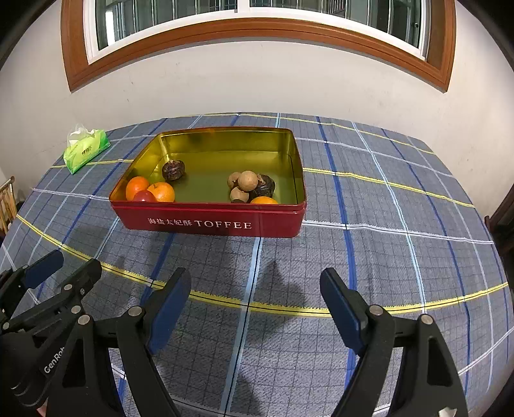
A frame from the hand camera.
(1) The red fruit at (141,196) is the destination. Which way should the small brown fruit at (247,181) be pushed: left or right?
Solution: left
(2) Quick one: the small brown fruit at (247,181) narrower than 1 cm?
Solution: no
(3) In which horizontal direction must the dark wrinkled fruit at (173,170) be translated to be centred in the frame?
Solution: right
